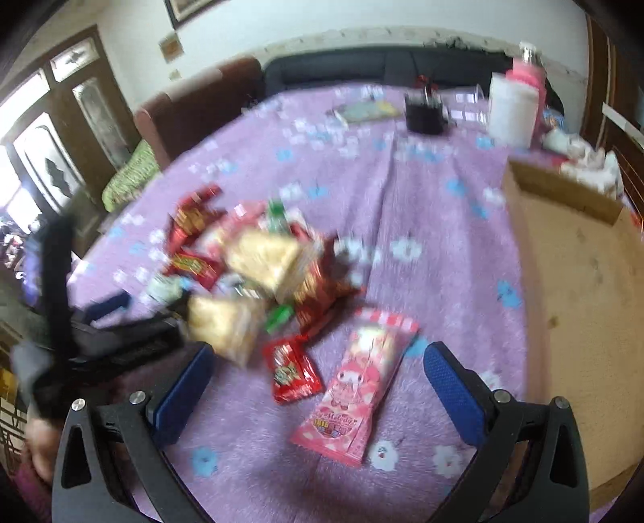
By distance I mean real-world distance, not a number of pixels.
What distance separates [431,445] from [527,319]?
0.110 m

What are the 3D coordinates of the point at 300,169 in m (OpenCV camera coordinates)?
(-0.024, -0.126, 0.289)

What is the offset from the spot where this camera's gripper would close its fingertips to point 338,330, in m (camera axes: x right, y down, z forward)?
(0.011, 0.003, 0.029)

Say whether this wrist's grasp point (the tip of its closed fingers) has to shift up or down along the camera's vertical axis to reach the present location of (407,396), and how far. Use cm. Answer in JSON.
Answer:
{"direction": "down", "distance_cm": 3.6}

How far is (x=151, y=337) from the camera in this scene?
0.397 ft

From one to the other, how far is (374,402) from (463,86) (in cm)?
144.3

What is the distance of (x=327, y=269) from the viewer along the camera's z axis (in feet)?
0.520

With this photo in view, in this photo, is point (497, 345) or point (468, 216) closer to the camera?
point (497, 345)

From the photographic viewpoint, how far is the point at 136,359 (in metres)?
0.110

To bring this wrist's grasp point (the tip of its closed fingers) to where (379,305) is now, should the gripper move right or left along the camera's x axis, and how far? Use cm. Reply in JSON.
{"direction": "right", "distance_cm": 3.9}

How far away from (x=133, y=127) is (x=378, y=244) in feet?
11.536

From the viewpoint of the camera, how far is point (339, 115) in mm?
389

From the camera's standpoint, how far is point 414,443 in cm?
10.6

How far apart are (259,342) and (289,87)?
5.304 feet

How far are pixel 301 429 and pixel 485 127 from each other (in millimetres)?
474

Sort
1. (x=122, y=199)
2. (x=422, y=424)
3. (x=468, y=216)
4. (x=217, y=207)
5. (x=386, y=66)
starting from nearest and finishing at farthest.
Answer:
(x=422, y=424) < (x=468, y=216) < (x=217, y=207) < (x=386, y=66) < (x=122, y=199)

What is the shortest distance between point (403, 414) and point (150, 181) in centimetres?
195.2

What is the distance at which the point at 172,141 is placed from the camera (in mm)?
1020

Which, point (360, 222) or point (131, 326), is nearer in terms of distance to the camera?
point (131, 326)

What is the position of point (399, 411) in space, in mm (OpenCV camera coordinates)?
(45, 80, 120)

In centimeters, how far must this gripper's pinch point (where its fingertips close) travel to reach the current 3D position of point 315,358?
2.8

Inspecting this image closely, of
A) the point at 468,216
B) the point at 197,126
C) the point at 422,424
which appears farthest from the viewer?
the point at 197,126

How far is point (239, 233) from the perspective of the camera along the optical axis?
0.200m

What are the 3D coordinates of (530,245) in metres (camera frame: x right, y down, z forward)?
(0.153, -0.018, 0.131)

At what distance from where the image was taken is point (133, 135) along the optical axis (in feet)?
6.901

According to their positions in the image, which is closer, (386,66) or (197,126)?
(386,66)

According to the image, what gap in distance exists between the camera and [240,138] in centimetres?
40.9
